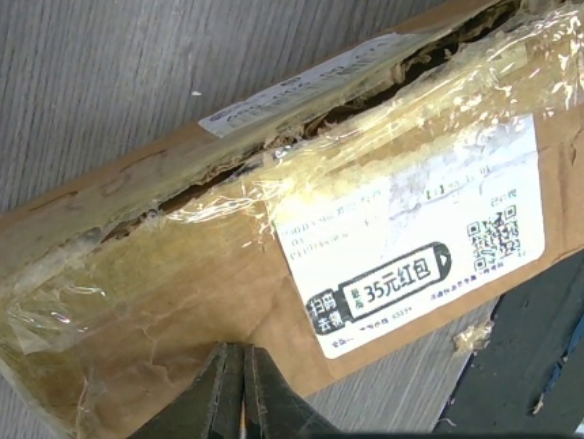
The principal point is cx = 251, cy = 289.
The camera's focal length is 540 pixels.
Operator: Relative to the camera, where is the white printed shipping label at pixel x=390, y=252? Axes are x right, y down, z forward; units are cm.
Robot: (3.8, -1.0, 14.6)
Operator: Could you estimate the x, y, z coordinates of the QR code relative to the camera? I'd like them in cm, and the axes are x right, y down, z forward.
Robot: (6.9, -1.6, 15.3)
